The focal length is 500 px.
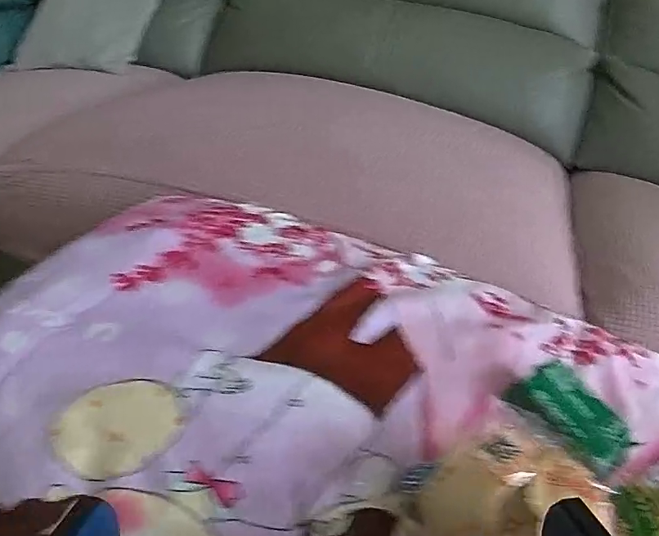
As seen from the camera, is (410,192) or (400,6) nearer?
(410,192)

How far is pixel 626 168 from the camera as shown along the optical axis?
0.800 meters

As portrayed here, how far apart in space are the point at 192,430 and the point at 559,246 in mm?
462

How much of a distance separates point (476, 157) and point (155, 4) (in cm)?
81.7

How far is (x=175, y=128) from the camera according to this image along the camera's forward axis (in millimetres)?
621

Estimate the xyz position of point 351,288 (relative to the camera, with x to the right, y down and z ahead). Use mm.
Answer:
(15, 14, 338)

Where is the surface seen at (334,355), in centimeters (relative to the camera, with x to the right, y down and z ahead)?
(0.3, 4.9, 27.7)

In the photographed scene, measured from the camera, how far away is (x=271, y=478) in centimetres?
20.7

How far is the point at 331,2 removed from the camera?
937 mm

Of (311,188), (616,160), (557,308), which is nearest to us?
(557,308)

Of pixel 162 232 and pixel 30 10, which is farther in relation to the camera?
pixel 30 10

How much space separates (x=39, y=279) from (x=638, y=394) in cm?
41.9

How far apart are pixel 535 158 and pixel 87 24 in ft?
3.237

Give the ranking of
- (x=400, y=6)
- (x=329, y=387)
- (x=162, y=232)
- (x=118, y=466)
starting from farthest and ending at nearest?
(x=400, y=6) > (x=162, y=232) > (x=329, y=387) > (x=118, y=466)

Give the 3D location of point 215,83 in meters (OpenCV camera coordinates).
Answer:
(-0.195, -0.327, 0.824)

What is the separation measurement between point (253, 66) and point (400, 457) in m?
0.923

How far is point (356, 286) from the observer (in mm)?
340

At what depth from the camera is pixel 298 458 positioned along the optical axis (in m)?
0.216

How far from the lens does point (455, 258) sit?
1.417 ft

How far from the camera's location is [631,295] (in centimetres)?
44.1

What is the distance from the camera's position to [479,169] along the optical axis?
627 millimetres

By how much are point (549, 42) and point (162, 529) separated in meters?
0.990
